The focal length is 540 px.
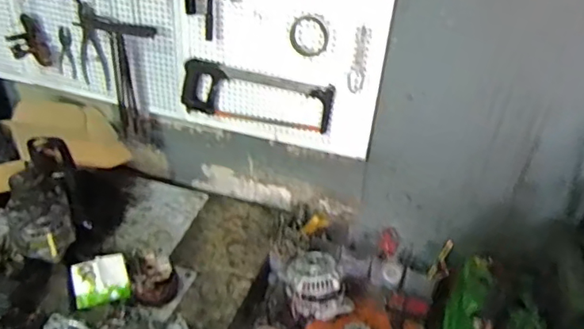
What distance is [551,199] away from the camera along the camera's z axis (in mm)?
1307

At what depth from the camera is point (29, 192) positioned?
124.0 centimetres

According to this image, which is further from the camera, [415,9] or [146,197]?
[146,197]

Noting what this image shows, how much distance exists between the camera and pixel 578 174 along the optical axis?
1247 millimetres

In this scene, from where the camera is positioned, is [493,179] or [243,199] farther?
[243,199]

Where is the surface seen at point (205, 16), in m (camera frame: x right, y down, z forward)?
(-0.203, -0.348, 1.282)

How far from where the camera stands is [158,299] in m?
1.259

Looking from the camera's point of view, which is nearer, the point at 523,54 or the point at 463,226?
the point at 523,54

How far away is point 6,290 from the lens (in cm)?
118.5

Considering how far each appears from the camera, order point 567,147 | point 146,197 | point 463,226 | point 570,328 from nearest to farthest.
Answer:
1. point 570,328
2. point 567,147
3. point 463,226
4. point 146,197

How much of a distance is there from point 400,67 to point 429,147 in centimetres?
21.5

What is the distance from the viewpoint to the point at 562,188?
1.279 meters

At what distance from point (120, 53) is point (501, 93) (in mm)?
953

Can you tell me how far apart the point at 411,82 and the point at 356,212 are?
0.428 metres

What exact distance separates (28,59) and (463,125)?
3.900 feet

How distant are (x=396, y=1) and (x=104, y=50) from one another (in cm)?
76.6

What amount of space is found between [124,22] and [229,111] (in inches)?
13.59

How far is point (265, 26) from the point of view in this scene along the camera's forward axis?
4.140 feet

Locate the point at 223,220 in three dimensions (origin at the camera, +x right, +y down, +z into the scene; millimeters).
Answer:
(-196, 162, 1549)

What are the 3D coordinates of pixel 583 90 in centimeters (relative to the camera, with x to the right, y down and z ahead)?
(61.1, -15.4, 114.6)

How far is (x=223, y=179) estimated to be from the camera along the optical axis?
1640 millimetres

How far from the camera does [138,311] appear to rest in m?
1.266

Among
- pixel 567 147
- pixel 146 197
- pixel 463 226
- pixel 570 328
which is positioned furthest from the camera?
pixel 146 197
